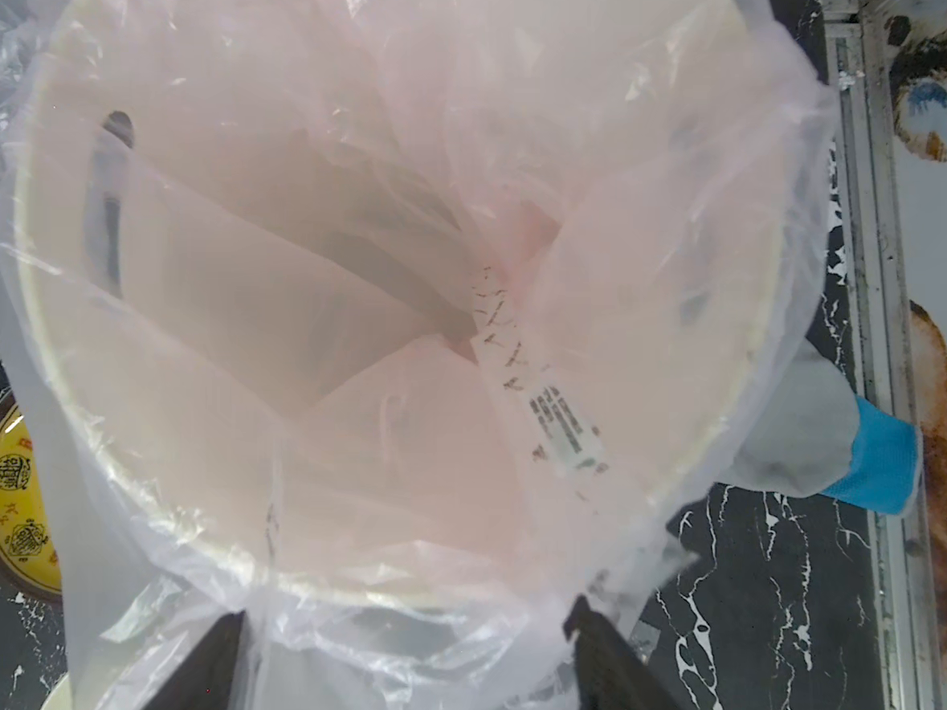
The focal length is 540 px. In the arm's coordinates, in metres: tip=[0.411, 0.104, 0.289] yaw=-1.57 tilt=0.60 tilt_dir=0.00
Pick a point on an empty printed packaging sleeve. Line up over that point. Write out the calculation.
Empty printed packaging sleeve: at (550, 406)
Going straight down, the gripper lands at: (417, 592)
Error right in the image: about 0.036 m
Error up in the image: about 0.039 m
Image right, in the arm's axes = (cos(yaw), sin(yaw)) = (cos(-1.57), sin(-1.57)) = (0.001, -1.000)
Image up, in the arm's axes = (-sin(yaw), cos(yaw)) = (1.000, 0.001)
Move = error right * image right + error up * image up = 0.036 * (0.001, -1.000) + 0.039 * (1.000, 0.001) = (0.039, -0.036) m
Target = tip + move = (0.411, 0.104) + (0.039, -0.036) = (0.450, 0.068) m
Distance to move = sqrt(0.039^2 + (-0.036)^2) = 0.053 m
Lined up before the move (within 0.02 m)? 0.053 >= 0.02, so no
